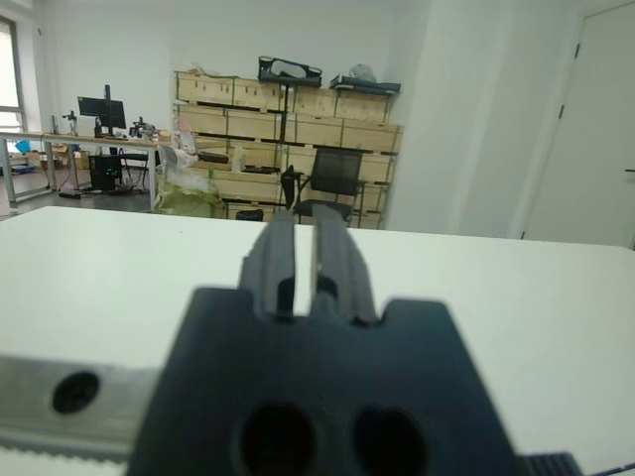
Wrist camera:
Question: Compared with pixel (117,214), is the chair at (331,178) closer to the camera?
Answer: no

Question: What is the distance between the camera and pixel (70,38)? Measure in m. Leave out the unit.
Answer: 3.19

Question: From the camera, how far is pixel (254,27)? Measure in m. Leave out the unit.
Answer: 2.89

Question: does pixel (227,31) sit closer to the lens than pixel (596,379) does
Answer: no

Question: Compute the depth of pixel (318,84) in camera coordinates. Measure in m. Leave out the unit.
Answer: 2.54

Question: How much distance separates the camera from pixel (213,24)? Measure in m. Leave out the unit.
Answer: 2.90

